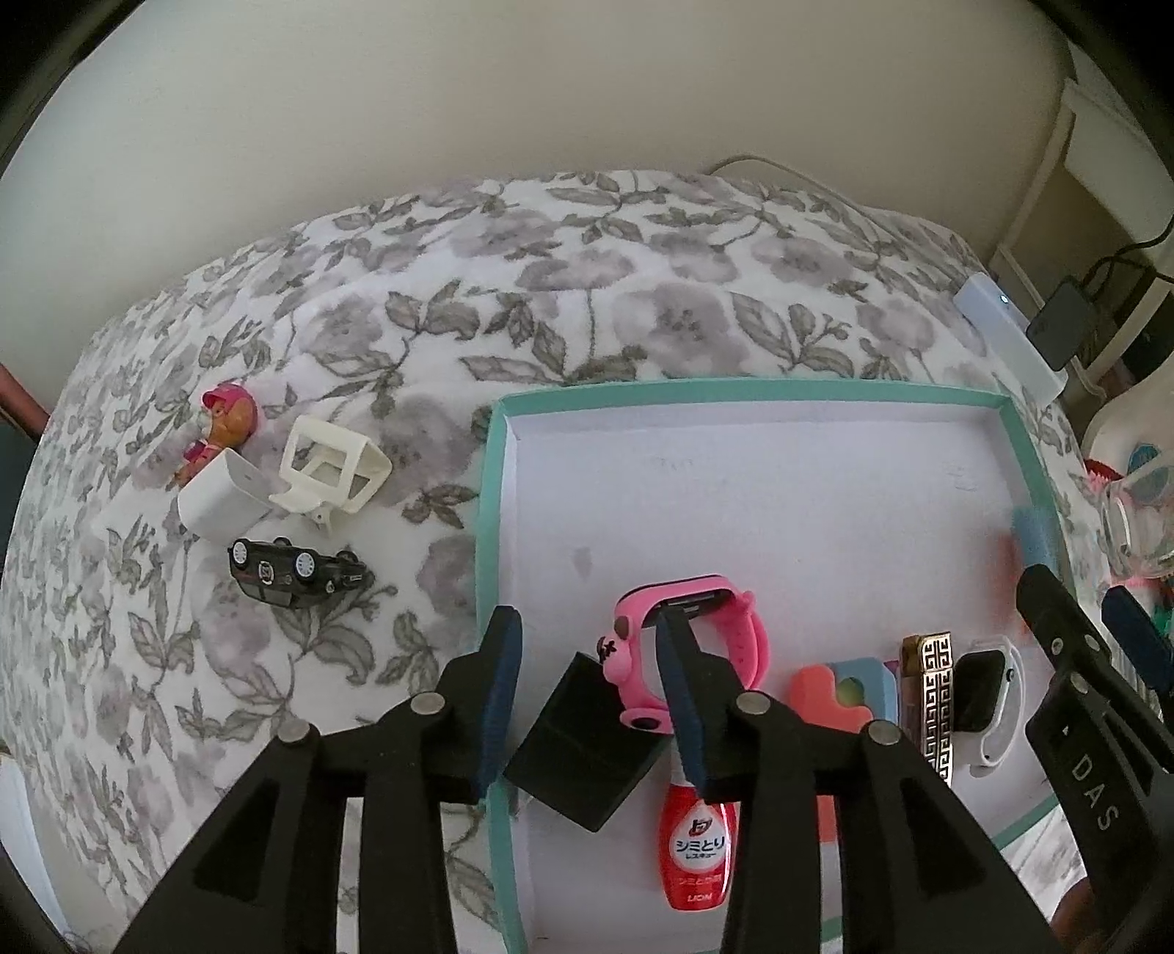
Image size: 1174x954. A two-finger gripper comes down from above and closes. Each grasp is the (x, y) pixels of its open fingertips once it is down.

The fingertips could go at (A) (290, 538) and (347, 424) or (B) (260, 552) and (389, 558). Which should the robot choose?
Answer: A

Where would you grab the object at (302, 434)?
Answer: [[288, 539], [373, 428]]

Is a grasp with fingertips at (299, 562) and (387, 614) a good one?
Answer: No

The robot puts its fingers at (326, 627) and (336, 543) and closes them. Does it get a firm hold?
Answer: Yes

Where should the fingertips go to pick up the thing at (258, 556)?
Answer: [[271, 525], [339, 634]]

